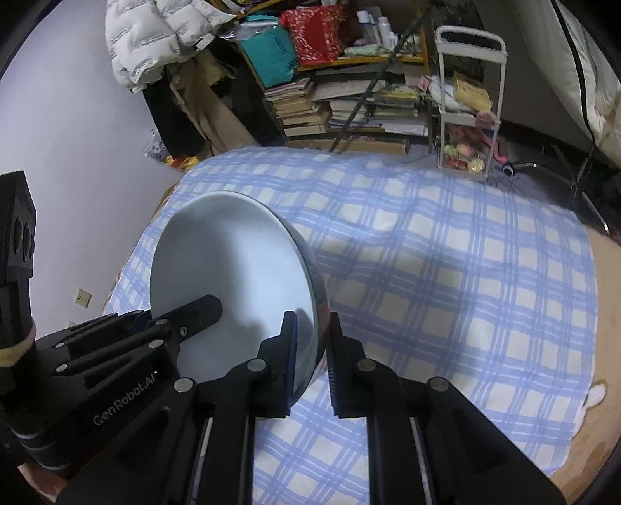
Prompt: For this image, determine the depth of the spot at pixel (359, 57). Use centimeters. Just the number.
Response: 60

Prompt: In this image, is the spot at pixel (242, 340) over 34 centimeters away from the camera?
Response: Nope.

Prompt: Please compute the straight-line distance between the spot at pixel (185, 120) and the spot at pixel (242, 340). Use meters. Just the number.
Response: 1.12

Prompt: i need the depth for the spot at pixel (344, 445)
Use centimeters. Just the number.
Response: 19

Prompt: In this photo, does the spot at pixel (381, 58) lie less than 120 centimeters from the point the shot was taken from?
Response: Yep.

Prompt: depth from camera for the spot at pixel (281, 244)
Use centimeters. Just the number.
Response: 13

